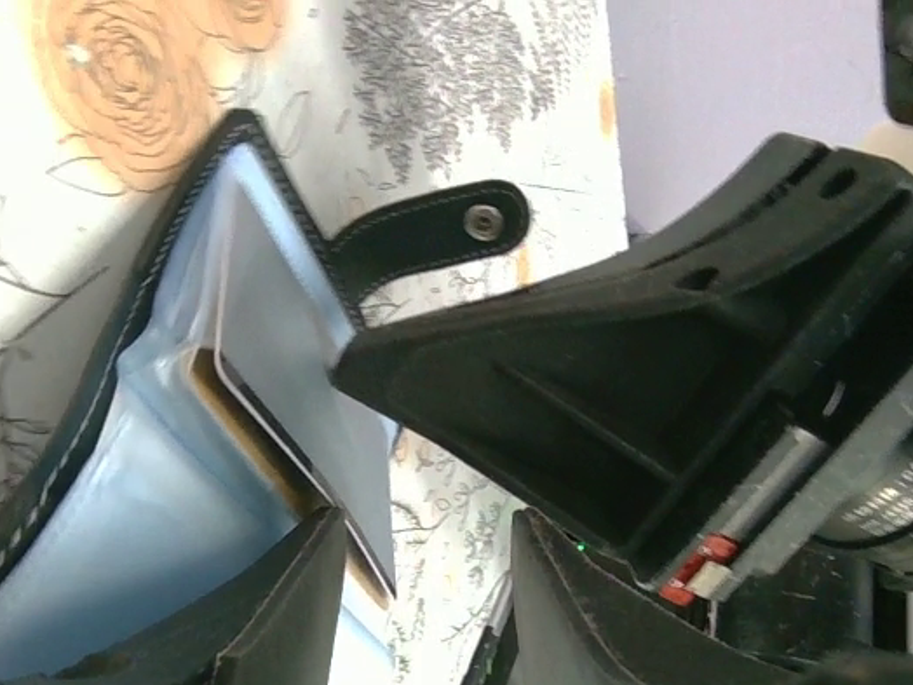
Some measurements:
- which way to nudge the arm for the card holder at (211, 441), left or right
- left
